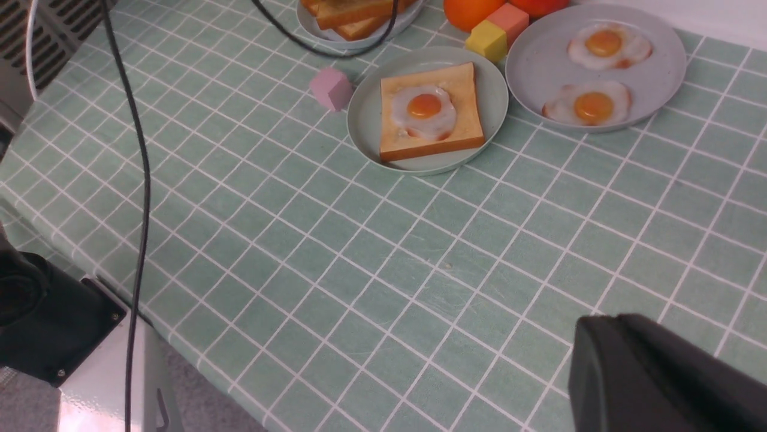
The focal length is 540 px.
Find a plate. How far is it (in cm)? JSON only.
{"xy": [435, 57], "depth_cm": 66.7}
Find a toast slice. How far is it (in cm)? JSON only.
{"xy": [403, 146], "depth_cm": 59.4}
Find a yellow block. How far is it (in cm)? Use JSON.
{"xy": [486, 42], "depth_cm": 62.6}
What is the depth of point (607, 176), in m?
0.544
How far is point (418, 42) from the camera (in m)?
0.704
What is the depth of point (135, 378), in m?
0.534
